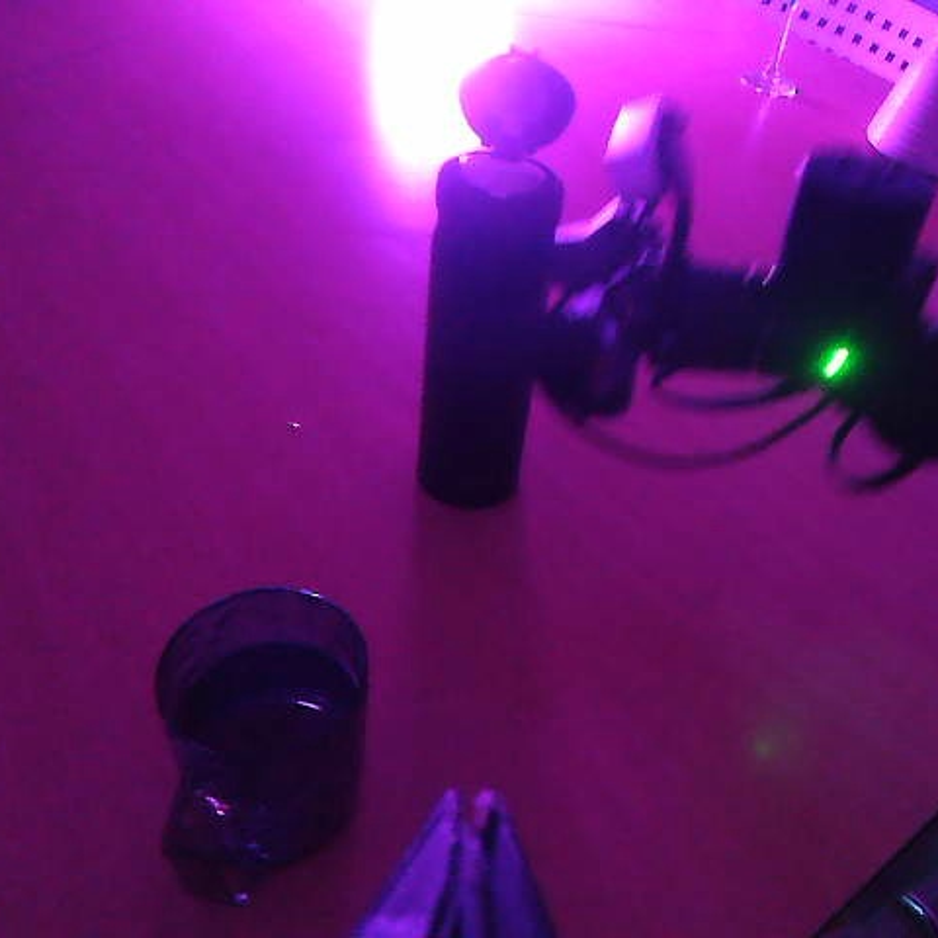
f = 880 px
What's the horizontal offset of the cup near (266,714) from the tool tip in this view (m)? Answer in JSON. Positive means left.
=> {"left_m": 0.124}
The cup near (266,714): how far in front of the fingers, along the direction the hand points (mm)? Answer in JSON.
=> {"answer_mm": 234}
